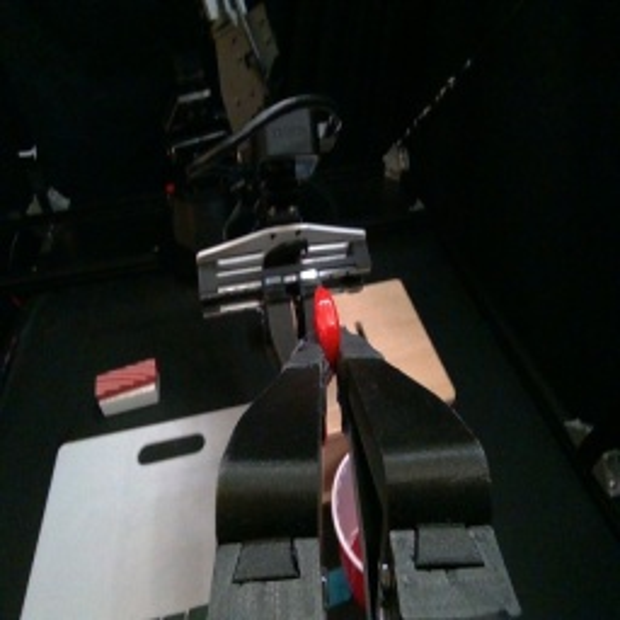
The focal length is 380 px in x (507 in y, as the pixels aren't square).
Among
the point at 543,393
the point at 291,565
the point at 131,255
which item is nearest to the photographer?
the point at 291,565

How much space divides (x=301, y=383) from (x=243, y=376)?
466 mm

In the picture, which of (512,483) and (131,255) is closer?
(512,483)

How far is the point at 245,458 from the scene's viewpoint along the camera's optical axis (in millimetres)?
75

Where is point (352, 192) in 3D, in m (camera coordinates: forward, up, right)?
(0.868, 0.198, 0.092)

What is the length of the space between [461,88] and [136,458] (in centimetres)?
66.7

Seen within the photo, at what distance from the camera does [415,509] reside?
71 millimetres

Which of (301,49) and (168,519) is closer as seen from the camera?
(168,519)

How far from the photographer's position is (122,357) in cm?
57.3

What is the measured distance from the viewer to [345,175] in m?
0.904

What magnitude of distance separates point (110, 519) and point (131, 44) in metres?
0.629

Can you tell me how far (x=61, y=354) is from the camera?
57.2 cm

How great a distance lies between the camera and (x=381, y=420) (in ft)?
0.281

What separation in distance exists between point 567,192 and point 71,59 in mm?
844

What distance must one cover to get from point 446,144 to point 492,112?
0.137 metres

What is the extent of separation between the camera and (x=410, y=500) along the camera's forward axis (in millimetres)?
71

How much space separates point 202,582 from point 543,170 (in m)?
0.563

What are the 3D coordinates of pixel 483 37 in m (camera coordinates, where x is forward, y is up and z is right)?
(0.585, 0.316, 0.266)

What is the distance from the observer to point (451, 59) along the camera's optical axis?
0.674 m

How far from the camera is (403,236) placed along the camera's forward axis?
2.570ft

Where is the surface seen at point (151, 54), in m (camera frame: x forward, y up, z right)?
(0.721, 0.364, -0.307)

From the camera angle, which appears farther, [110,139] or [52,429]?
[110,139]

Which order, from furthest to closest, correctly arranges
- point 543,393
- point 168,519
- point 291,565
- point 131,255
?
point 131,255
point 543,393
point 168,519
point 291,565
